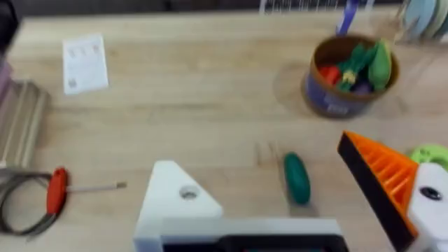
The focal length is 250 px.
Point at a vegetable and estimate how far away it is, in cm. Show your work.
Location: (296, 178)
Endpoints: (291, 153), (303, 204)
Apparent span = sqrt((303 - 291)**2 + (204 - 153)**2) = 52 px
True span ~ 8.5 cm
Distance = focal length * true span / apparent span = 250 * 8.5 / 52 = 40.9 cm
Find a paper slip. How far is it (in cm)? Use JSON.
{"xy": [86, 63], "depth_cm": 58.0}
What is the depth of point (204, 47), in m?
0.584
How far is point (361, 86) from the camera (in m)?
0.444
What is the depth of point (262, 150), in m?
0.462
